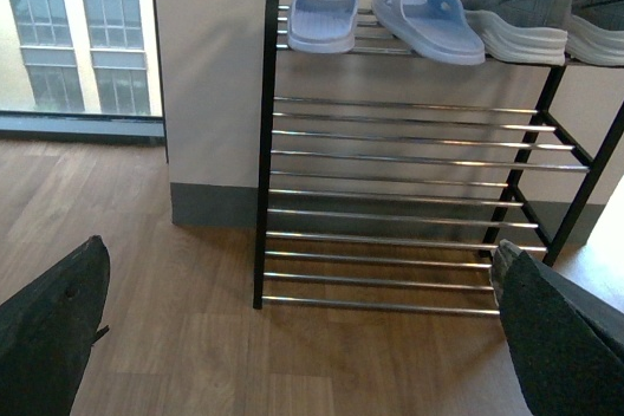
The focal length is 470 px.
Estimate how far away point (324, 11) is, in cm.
64.6
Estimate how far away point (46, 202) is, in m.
1.092
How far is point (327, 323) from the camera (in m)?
0.808
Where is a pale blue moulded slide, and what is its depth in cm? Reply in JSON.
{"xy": [323, 8], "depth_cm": 64.9}
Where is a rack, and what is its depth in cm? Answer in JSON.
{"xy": [350, 248], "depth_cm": 92.4}
